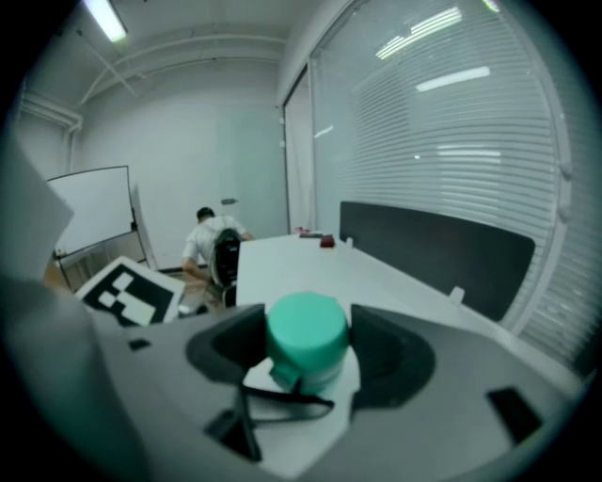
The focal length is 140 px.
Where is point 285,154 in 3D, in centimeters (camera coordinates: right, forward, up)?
(-26.3, 189.8, 119.9)

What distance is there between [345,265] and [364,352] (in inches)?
21.63

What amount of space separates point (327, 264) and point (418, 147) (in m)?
0.592

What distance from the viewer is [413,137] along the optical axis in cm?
37.8

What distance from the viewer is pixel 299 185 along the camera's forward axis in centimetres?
243.5

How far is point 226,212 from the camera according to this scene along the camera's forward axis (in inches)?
74.55

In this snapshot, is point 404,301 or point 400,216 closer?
point 404,301

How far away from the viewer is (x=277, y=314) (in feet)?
0.278

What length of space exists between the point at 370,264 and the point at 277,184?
1.801 meters

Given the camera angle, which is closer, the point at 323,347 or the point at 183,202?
the point at 323,347

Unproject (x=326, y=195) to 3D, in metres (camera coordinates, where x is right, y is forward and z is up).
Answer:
(0.174, 1.012, 0.304)

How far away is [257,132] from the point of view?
168.2cm

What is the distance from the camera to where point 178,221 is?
174.3cm

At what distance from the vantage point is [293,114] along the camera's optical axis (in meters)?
1.586

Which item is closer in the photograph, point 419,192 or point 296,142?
point 419,192

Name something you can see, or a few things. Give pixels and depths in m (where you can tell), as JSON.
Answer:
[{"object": "green lid", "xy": [306, 334], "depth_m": 0.074}, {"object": "person", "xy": [212, 246]}, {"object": "whiteboard", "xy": [95, 207]}]

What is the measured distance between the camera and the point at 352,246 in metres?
0.761

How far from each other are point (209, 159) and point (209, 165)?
8.2 centimetres
